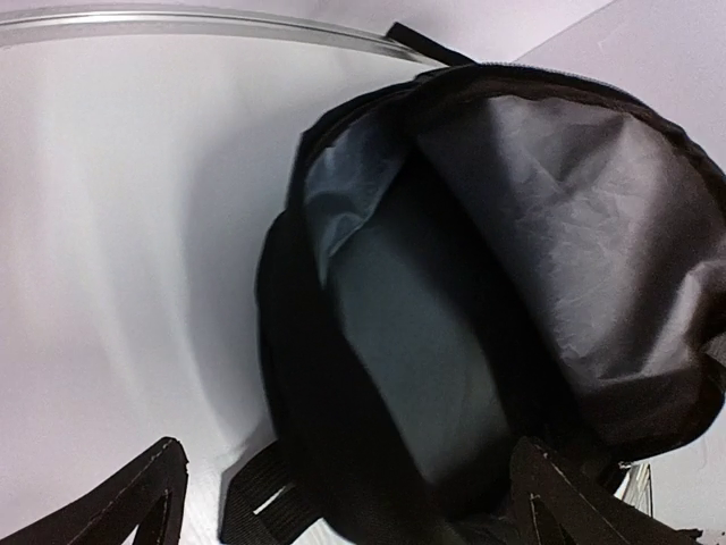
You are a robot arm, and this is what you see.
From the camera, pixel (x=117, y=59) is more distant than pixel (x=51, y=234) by 3.8 cm.
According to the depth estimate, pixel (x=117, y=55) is 18.7 cm from the camera.
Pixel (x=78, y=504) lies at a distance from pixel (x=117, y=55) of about 24.3 cm.
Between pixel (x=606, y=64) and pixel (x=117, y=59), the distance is 61.3 cm.
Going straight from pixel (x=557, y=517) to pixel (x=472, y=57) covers 58.2 cm.
